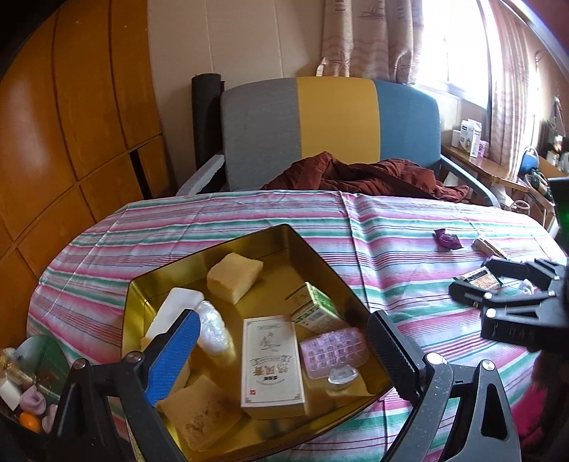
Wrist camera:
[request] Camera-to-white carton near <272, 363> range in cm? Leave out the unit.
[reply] 17
